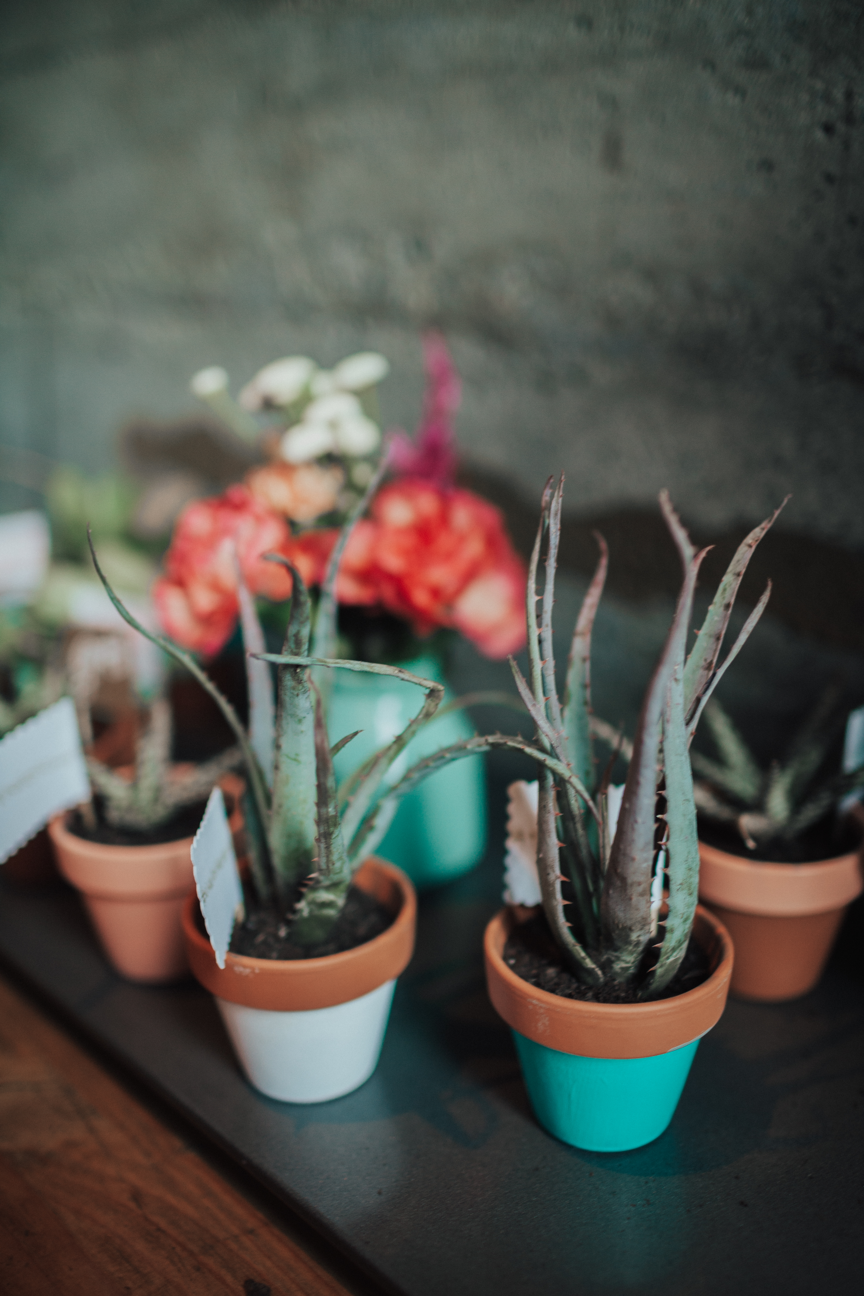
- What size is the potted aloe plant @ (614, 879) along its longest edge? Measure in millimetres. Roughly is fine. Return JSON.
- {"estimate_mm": 206}
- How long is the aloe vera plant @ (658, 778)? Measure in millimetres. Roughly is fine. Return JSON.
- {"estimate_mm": 154}
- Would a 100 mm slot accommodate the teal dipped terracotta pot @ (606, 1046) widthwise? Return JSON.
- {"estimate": true}
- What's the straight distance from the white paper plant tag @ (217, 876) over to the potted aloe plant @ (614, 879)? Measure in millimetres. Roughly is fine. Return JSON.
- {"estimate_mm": 130}
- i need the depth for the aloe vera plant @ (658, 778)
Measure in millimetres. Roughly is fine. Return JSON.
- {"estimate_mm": 354}
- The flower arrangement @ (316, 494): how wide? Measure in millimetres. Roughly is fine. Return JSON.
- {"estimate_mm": 134}
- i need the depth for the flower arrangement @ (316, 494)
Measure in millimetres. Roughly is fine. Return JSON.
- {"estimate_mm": 463}
